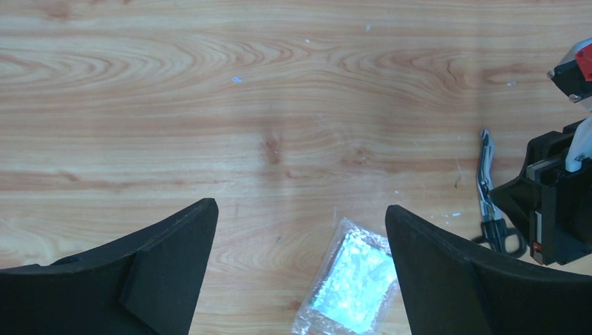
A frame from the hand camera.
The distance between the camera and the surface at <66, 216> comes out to 12 in.
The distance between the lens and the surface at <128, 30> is 12 in.
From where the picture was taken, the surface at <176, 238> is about 4 in away.
